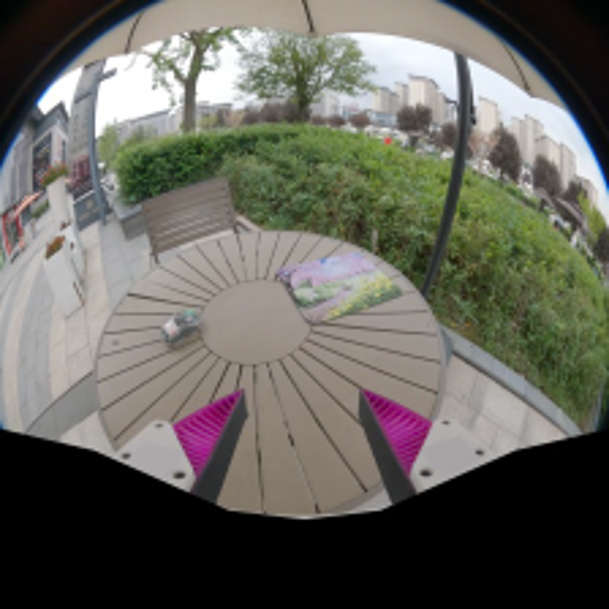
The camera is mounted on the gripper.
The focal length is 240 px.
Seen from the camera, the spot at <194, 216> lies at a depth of 110 centimetres.
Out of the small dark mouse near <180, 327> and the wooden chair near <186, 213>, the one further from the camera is the wooden chair.
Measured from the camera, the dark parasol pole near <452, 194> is 72 centimetres away.
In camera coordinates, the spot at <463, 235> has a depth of 135 centimetres.
